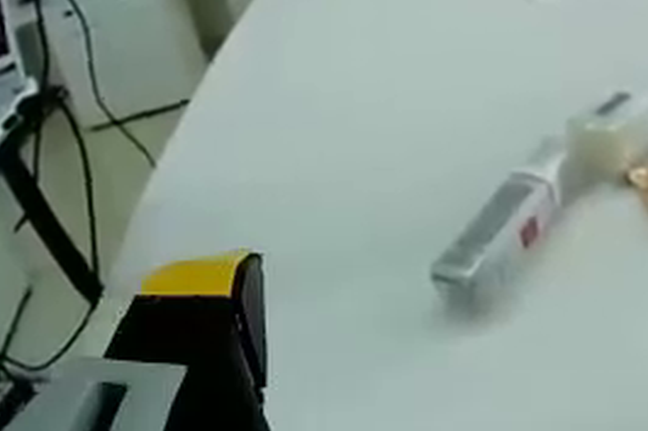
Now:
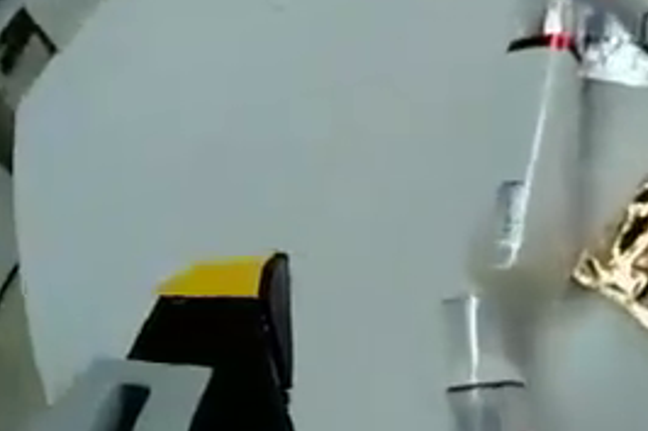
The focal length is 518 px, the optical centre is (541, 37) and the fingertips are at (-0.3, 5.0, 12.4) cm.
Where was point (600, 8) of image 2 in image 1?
out of view
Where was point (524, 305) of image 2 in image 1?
[589, 177]
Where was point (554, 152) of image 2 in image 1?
out of view
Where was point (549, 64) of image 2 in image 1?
out of view
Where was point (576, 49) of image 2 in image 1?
out of view
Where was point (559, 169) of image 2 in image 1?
out of view
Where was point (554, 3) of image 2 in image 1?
out of view
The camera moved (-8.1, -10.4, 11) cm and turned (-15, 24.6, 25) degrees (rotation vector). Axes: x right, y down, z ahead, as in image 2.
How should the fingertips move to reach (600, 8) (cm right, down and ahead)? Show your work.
In image 1: out of view, so can't triangulate
Estimated depth ≈ 30.0 cm
Right of the camera = (x − centre x) × depth / focal length = (600 − 541) × 30.0 / 518 = 3.4 cm
Down from the camera = (y − centre y) × depth / focal length = (8 − 37) × 30.0 / 518 = -1.7 cm
From the fingertips = (right, down, depth) − fingertips = (3.4, -1.7, 30.0) − (-0.3, 5.0, 12.4) = (3.7, -6.7, 17.6) cm
Between the fingers? no
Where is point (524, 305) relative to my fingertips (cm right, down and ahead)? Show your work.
In image 1: (589, 177)
Lens distortion: too large to triangulate
Estimated depth ≈ 19.9 cm
Right of the camera ≈ -0.7 cm
Down from the camera ≈ 11.4 cm
From the fingertips = (right, down, depth) − fingertips = (-0.7, 11.4, 19.9) − (-0.3, 5.0, 12.4) = (-0.4, 6.4, 7.5) cm
Between the fingers? no
